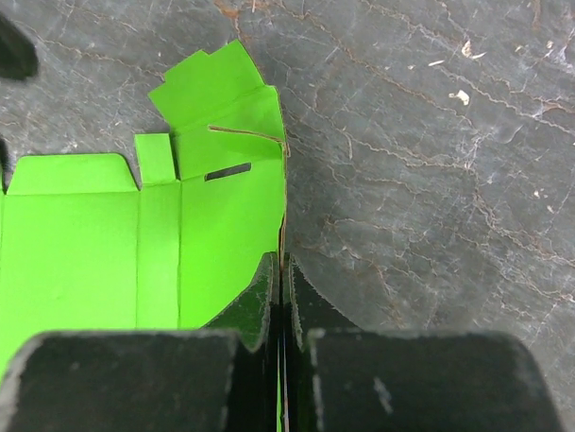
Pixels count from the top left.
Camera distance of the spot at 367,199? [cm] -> The spot at 367,199 sits about 19.9 centimetres away.
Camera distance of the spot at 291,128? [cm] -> The spot at 291,128 sits about 20.1 centimetres away.
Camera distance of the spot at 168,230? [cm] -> The spot at 168,230 sits about 20.1 centimetres away.
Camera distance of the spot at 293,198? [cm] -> The spot at 293,198 sits about 20.1 centimetres away.
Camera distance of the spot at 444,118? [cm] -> The spot at 444,118 sits about 19.6 centimetres away.
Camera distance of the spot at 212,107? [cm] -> The spot at 212,107 sits about 18.1 centimetres away.
